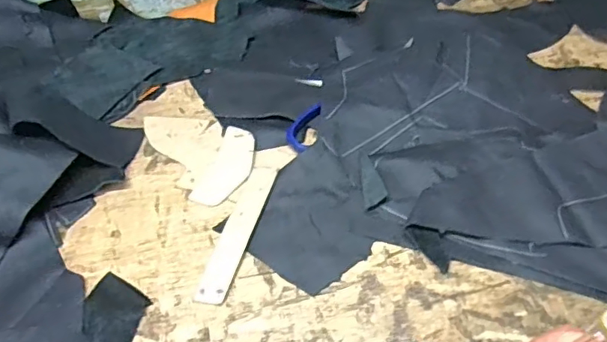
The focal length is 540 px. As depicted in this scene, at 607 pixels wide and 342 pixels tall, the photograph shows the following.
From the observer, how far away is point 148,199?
0.49m

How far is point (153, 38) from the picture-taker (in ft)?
2.06

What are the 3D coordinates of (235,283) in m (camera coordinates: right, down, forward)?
(-0.054, 0.089, 0.429)

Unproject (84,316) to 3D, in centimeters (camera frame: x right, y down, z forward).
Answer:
(-16.8, 11.2, 41.5)

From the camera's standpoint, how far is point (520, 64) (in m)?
0.54

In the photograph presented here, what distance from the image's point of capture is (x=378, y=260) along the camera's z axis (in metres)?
0.43

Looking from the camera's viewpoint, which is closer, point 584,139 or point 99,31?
point 584,139

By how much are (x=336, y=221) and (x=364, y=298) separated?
2.77 inches

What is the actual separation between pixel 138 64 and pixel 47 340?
317 millimetres

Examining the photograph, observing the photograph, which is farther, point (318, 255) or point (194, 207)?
point (194, 207)

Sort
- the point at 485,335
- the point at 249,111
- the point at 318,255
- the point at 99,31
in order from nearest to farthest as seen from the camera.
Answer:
the point at 485,335 < the point at 318,255 < the point at 249,111 < the point at 99,31

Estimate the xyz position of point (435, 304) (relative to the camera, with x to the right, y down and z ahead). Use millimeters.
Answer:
(99, 100, 406)

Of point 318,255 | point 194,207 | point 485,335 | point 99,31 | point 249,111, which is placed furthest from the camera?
point 99,31

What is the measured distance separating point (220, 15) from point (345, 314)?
387mm

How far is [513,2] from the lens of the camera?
61.7cm

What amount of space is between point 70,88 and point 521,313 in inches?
18.49

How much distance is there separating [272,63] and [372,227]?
22.4cm

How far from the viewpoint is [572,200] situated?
440mm

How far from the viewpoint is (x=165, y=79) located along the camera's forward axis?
58.5 centimetres

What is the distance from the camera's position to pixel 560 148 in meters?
0.47

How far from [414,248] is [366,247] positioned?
3.8cm

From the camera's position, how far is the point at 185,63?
0.60 m

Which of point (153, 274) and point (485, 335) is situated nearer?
point (485, 335)
